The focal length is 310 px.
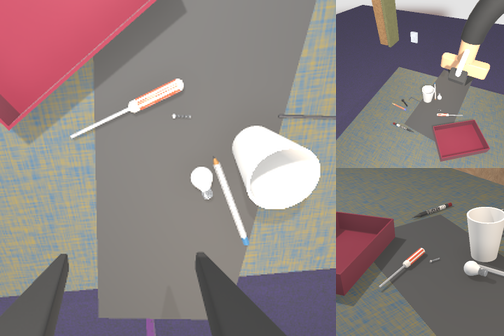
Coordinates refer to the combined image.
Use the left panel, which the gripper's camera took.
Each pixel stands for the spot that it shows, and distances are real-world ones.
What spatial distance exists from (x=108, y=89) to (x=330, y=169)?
27.4cm

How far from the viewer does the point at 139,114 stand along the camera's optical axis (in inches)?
13.15

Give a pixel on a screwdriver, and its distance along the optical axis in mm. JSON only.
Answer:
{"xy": [142, 102], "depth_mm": 316}

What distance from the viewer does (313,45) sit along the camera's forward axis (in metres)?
0.325

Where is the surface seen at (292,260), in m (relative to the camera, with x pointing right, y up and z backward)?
(0.171, -0.129, -0.453)

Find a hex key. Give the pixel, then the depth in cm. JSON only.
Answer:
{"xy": [313, 116], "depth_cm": 35.5}

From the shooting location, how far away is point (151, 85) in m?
0.322

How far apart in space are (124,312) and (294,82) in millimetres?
387

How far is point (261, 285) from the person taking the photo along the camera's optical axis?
70.90 inches

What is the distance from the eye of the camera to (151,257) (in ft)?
1.392

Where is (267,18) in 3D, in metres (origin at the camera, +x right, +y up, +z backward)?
(0.090, 0.137, -0.308)

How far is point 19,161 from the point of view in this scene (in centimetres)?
34.2

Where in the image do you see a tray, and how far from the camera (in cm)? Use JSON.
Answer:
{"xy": [24, 15], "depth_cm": 27.8}

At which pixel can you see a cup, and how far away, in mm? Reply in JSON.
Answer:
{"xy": [276, 171], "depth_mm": 346}

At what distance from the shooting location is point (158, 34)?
302 millimetres

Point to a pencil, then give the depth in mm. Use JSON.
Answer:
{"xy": [230, 201], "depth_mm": 387}

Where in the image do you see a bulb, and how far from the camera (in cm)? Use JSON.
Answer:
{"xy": [202, 180], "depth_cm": 35.1}

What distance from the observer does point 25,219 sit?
0.377 meters
